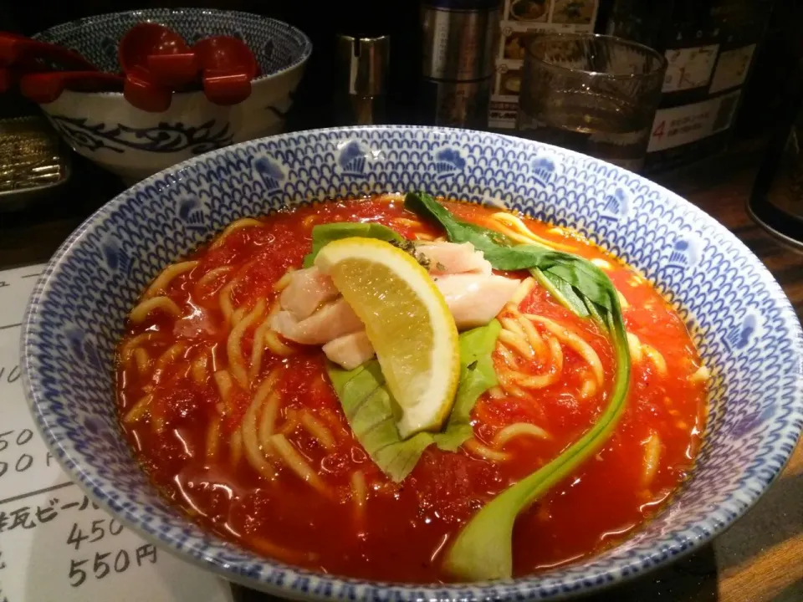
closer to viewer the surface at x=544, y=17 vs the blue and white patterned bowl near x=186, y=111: The blue and white patterned bowl near x=186, y=111
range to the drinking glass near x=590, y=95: 40.6cm
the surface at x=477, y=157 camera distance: 38.9cm
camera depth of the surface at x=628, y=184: 36.1cm
